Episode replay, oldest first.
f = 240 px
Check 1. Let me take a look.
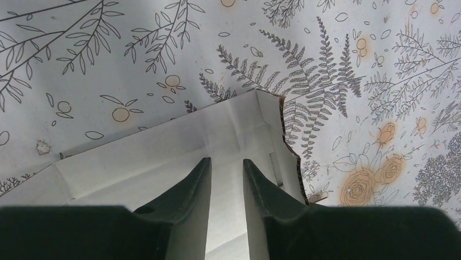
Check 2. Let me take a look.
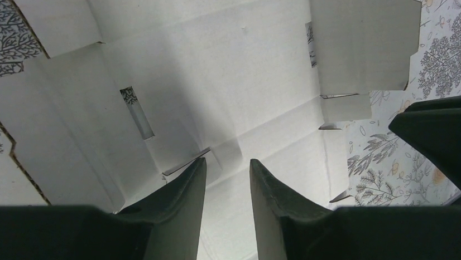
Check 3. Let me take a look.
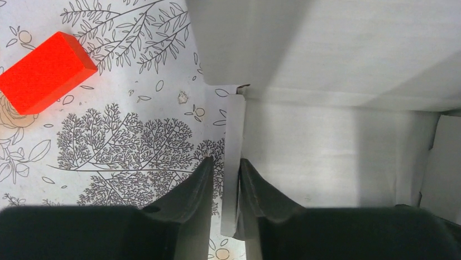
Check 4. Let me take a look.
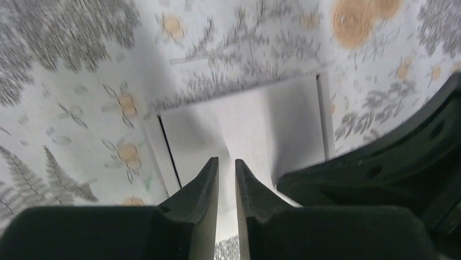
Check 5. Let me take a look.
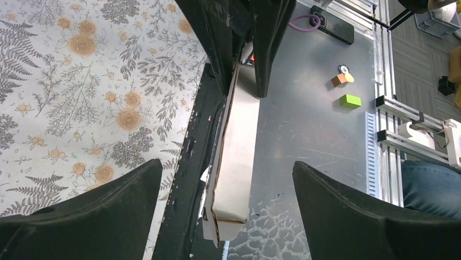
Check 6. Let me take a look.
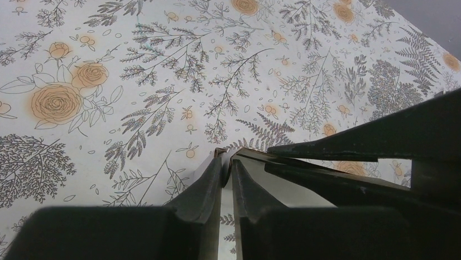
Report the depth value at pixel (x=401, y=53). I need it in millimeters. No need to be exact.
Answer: 408 mm
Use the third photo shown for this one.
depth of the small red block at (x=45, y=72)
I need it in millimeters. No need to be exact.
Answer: 136 mm
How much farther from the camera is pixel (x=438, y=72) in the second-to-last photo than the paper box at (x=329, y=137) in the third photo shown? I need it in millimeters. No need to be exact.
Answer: 2386 mm
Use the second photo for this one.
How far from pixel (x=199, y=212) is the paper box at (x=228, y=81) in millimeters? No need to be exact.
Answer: 78 mm
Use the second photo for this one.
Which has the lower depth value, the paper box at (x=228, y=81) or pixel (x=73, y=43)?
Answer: Pixel (x=73, y=43)
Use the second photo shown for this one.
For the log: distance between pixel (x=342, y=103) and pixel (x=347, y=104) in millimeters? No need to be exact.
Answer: 4 mm
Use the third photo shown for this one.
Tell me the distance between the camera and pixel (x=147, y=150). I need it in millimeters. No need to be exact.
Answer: 155 mm
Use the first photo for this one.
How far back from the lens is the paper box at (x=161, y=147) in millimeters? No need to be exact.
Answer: 142 mm
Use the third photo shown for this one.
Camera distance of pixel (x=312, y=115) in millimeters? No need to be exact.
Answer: 146 mm
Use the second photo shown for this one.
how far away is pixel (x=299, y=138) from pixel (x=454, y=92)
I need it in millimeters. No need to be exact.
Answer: 223 mm
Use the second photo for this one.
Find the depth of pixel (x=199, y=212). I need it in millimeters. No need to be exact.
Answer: 127 mm
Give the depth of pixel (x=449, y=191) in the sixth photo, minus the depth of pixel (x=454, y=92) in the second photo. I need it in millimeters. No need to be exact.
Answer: -173 mm
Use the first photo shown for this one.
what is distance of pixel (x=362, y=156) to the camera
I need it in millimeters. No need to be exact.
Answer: 203 mm
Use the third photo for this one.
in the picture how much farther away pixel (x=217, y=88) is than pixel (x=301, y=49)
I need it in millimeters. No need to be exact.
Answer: 30 mm
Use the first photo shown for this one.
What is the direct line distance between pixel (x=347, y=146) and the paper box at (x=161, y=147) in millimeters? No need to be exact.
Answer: 146 mm
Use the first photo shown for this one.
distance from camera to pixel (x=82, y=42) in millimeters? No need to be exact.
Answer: 118 mm
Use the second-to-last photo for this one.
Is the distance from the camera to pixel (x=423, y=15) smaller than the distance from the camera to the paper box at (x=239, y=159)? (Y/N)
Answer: N
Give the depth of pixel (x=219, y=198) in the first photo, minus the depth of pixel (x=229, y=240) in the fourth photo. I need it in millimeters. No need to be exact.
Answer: -45 mm
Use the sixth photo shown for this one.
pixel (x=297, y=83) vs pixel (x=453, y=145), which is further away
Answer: Pixel (x=297, y=83)
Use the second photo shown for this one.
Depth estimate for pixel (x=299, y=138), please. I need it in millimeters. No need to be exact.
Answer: 183 mm
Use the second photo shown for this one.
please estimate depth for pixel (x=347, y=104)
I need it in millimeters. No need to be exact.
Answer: 170 mm
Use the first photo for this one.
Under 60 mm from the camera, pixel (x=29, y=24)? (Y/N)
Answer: N
